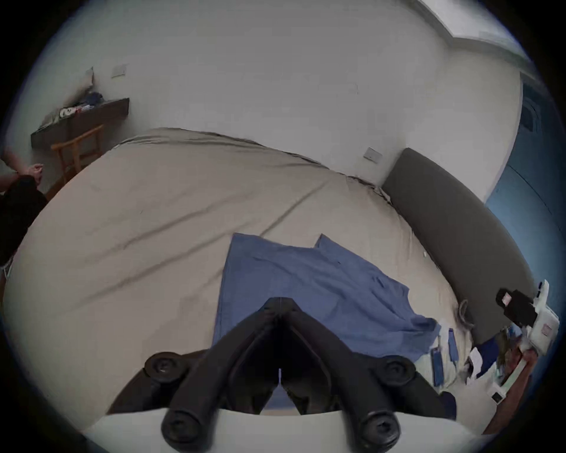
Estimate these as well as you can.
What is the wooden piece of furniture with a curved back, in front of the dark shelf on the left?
Chair

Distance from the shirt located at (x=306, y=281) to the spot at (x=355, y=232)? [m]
0.362

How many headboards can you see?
Just one.

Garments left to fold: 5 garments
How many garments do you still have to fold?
I still have 5 garments to fold.

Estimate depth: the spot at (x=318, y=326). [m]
0.076

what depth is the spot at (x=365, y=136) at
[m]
1.060

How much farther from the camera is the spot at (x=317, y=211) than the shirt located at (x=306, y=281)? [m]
0.260

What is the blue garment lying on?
It is lying on the bed, on top of a beige sheet.

